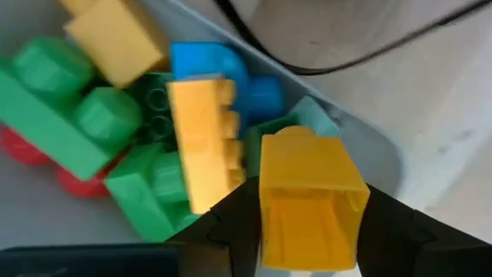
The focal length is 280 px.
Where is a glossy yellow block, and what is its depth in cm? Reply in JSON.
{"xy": [313, 189], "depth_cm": 7.9}
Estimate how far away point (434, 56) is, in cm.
18.3
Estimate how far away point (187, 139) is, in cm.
12.6
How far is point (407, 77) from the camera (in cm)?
18.7
